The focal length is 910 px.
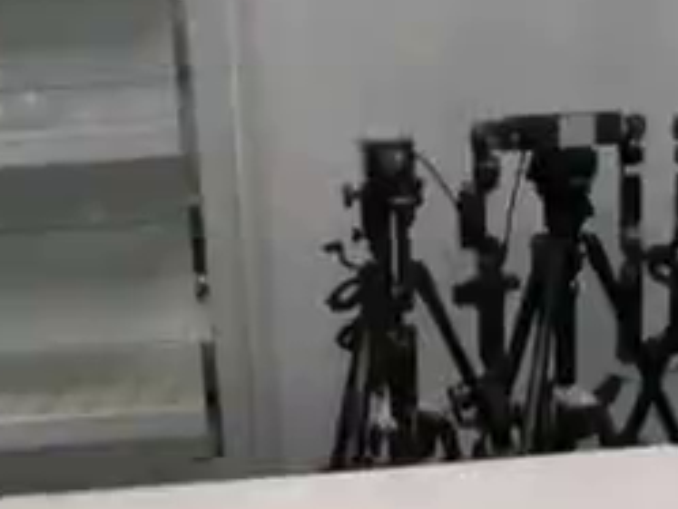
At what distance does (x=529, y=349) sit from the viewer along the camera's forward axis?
1371 millimetres

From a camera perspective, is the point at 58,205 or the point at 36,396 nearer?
the point at 36,396

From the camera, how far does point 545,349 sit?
4.352ft

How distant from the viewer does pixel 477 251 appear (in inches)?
51.38

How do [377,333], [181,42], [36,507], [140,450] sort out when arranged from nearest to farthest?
[36,507] < [181,42] < [377,333] < [140,450]

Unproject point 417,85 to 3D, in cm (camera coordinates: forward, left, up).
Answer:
(173.6, -14.8, 31.0)

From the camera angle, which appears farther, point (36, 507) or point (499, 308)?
point (499, 308)

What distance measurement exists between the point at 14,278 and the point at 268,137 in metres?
0.517

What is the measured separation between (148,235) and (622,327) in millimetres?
798

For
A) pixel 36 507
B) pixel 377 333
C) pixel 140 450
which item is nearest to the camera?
pixel 36 507

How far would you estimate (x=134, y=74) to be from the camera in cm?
156.7

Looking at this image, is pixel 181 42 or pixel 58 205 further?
pixel 58 205

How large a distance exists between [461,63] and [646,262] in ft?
1.740

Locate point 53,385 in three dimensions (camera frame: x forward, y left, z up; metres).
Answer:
(1.345, 0.428, -0.197)

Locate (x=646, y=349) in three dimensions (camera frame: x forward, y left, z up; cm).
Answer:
(143.6, -49.6, -15.4)

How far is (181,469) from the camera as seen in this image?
1542 millimetres

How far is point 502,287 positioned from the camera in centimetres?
127.1

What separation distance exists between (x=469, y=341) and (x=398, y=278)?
1.304 ft

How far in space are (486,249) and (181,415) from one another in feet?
1.606

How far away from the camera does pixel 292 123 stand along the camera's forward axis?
1.718 metres

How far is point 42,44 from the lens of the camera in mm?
1553

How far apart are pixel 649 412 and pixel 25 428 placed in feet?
3.236

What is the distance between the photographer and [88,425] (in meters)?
1.174
